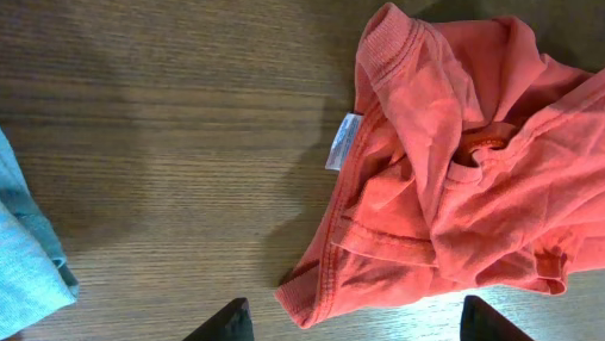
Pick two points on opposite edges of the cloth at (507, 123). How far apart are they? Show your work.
Real size ~ 15.4 cm
Edge pixels: (507, 18), (507, 284)
Size in pixels = 284 - 18 = 266 px
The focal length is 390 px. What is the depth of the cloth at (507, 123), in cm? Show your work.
Distance from the camera = focal length * real size / size in pixels = 390 * 15.4 / 266 = 22.6 cm
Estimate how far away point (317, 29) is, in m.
0.206
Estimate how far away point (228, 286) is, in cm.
21.7
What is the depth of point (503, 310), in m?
0.292
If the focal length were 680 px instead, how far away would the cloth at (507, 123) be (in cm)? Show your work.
Distance from the camera = focal length * real size / size in pixels = 680 * 15.4 / 266 = 39.4 cm
